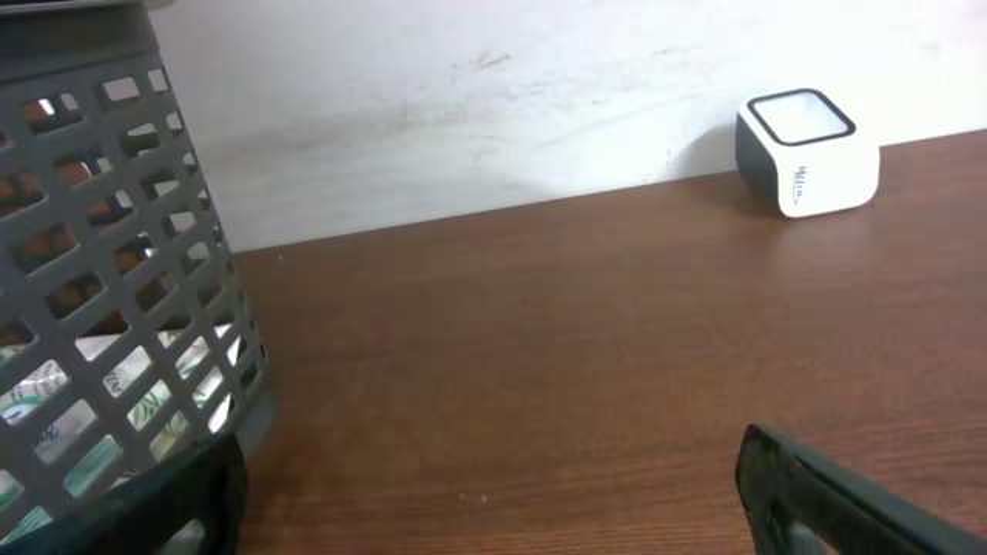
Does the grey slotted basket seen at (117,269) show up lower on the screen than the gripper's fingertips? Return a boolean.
false

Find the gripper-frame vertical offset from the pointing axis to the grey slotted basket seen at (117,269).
down by 0.026 metres

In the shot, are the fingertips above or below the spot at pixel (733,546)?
above

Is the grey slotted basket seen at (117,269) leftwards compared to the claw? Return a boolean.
true

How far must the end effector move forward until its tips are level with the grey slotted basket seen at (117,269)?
0.140 metres

